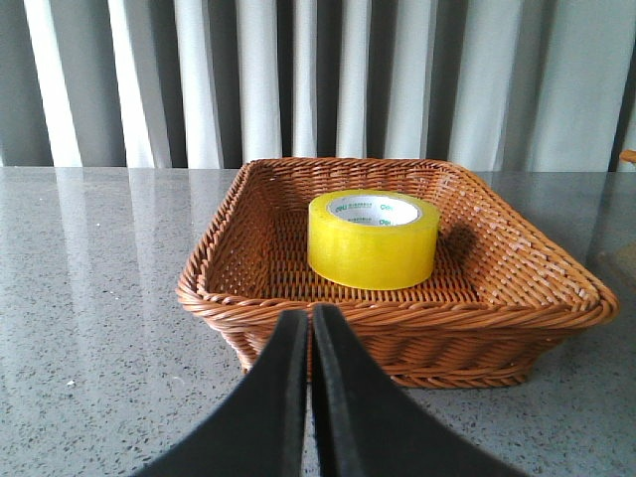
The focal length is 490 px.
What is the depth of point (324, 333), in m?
0.096
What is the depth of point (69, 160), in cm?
76.1
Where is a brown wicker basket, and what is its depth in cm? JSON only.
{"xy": [397, 323], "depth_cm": 25.0}
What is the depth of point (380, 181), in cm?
55.4
